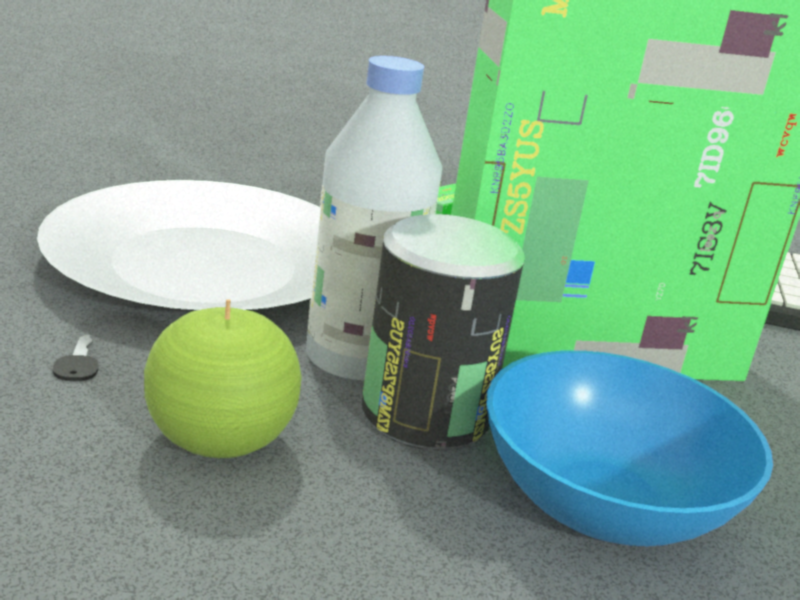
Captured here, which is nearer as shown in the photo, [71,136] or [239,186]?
[239,186]

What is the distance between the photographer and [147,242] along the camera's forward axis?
707mm

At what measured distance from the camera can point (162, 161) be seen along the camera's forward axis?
87.4 centimetres

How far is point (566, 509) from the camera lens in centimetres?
44.4

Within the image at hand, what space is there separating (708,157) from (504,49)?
14.1 cm

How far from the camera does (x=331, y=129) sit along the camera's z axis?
3.369ft

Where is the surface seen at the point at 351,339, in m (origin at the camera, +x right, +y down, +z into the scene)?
(-0.028, 0.023, 0.571)

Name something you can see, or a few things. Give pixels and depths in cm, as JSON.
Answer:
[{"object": "plate", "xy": [186, 244], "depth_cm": 71.3}, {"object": "bottle", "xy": [362, 205], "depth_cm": 53.5}]

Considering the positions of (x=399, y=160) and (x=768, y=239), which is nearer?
(x=399, y=160)

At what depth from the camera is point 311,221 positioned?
2.454 feet

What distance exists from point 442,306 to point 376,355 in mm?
55

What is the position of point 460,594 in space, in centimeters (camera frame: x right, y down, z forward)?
(2.7, 13.0, 43.2)

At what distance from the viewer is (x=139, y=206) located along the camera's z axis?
740mm

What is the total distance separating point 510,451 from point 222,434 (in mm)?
136

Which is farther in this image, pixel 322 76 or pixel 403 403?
pixel 322 76

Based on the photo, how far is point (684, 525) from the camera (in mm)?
432

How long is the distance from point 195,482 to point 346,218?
6.47 inches

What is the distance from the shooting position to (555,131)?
1.783 feet
